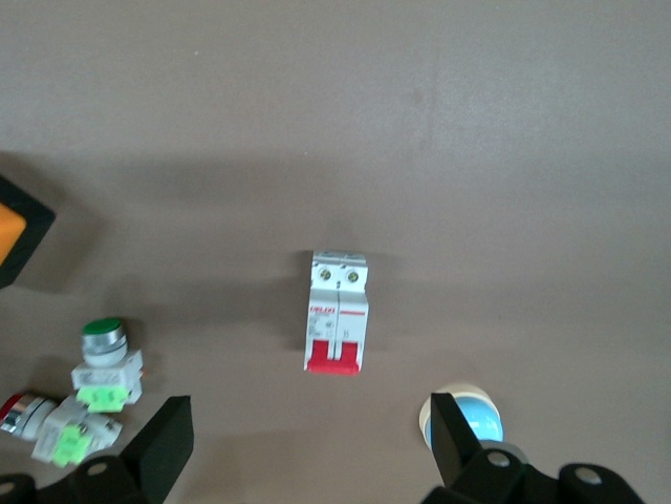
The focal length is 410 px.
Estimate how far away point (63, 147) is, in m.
0.28
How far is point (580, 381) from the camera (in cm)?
33.4
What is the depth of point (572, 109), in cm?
27.8
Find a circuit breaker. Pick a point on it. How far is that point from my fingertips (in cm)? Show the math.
Where the fingertips would meet: at (311, 401), depth ~ 16.4 cm
Circuit breaker: at (338, 312), depth ~ 24.5 cm
Forward = object depth - fingertip depth = 24.5 - 16.4 = 8.1 cm
Right of the fingertips ~ 1.1 cm
Down from the fingertips ~ -2.4 cm
Total distance = sqrt(forward**2 + right**2 + down**2) = sqrt(8.1**2 + 1.1**2 + (-2.4)**2) = 8.5 cm
